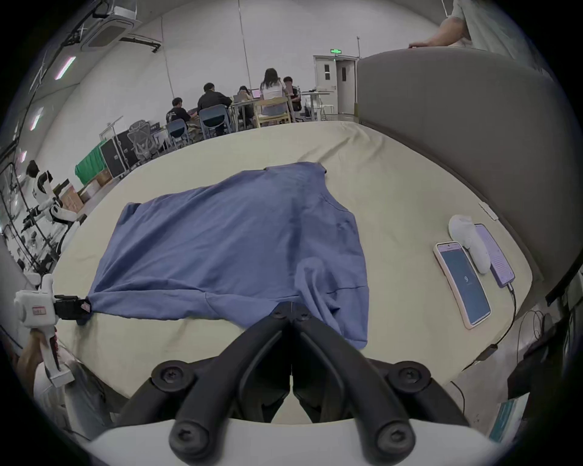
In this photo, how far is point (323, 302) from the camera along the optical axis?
175 mm

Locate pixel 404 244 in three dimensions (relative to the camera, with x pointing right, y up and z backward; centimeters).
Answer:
(19.3, -1.8, -25.5)

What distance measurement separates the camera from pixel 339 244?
0.840 ft

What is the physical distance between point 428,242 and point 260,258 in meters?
0.296

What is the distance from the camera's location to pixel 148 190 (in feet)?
1.877

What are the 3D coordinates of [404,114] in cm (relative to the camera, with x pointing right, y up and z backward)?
(54.6, 57.7, -58.6)

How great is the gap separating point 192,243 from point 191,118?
3.624 metres

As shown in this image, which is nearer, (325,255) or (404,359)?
(404,359)

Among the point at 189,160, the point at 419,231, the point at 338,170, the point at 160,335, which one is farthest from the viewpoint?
the point at 189,160

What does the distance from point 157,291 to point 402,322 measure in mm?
362

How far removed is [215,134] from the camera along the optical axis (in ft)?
9.623

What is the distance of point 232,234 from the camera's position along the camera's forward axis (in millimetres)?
285

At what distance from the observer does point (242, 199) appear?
35.2cm

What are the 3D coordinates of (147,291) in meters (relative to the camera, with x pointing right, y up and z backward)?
(-0.244, -0.099, -0.216)

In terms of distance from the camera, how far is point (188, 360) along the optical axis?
0.154 metres

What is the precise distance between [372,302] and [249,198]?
292mm

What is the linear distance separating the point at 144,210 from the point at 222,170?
0.985 ft

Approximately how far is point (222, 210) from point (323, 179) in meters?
0.251

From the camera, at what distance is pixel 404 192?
36.3 centimetres

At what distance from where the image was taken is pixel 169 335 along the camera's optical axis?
176mm

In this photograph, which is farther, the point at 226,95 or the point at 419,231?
the point at 226,95

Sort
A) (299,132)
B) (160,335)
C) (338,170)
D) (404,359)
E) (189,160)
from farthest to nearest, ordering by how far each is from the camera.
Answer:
(299,132)
(189,160)
(338,170)
(160,335)
(404,359)
